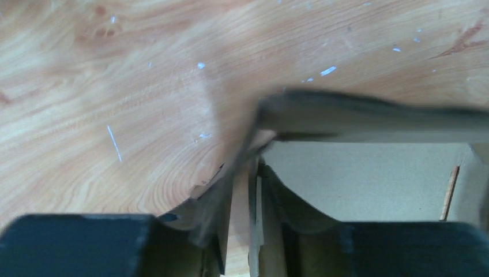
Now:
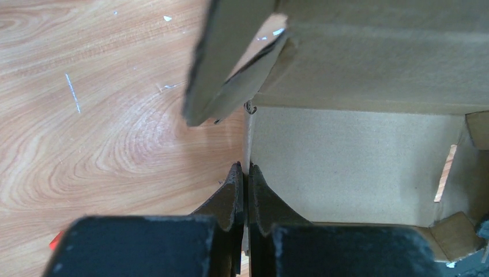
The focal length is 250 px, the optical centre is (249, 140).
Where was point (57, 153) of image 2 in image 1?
[104, 196]
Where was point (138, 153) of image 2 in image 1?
[176, 200]
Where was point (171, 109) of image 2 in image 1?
[206, 159]
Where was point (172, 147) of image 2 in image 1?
hidden
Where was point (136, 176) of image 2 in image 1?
hidden
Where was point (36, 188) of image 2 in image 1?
hidden
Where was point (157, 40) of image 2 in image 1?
[191, 89]
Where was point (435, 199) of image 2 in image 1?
out of view
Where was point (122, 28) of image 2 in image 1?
[156, 79]
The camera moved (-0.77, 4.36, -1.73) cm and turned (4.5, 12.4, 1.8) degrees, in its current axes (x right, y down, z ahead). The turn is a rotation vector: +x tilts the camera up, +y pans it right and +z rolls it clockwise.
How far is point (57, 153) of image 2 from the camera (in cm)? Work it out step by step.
Match in image 1: (104, 196)
Lens distortion: small
With the camera's turn undone = (104, 196) rotated by (-4.5, -12.4, -1.8) degrees = (17, 235)
Disparity in y = 235 - 153 = 82 px
Pixels from centre = 235 - 140 = 95 px
Depth = (focal length × move down - pixels from centre × move ahead) / disparity = (250 × 4.36 - 95 × (-1.73)) / 82 = (1090 - (-164.35)) / 82 = 1254.35 / 82 = 15.3 cm
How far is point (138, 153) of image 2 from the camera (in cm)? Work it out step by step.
Match in image 1: (176, 200)
Lens distortion: small
With the camera's turn undone = (176, 200) rotated by (-4.5, -12.4, -1.8) degrees = (112, 232)
Disparity in y = 232 - 153 = 79 px
Pixels from centre = 232 - 140 = 92 px
Depth = (focal length × move down - pixels from centre × move ahead) / disparity = (250 × 4.36 - 92 × (-1.73)) / 79 = (1090 - (-159.16)) / 79 = 1249.16 / 79 = 15.8 cm
